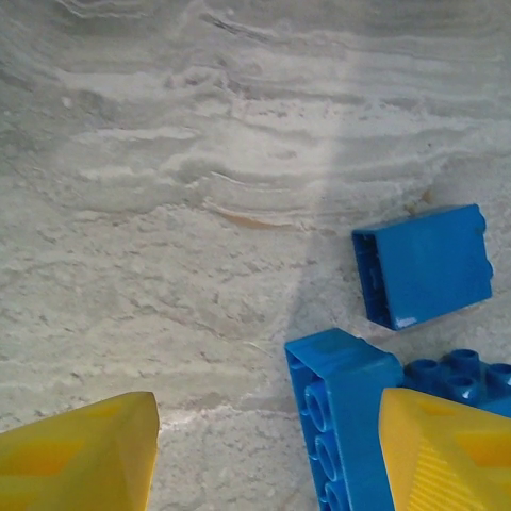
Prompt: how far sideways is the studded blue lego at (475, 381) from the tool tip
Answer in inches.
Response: right 2.5 inches

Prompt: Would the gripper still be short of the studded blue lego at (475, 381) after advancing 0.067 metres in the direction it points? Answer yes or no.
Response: no

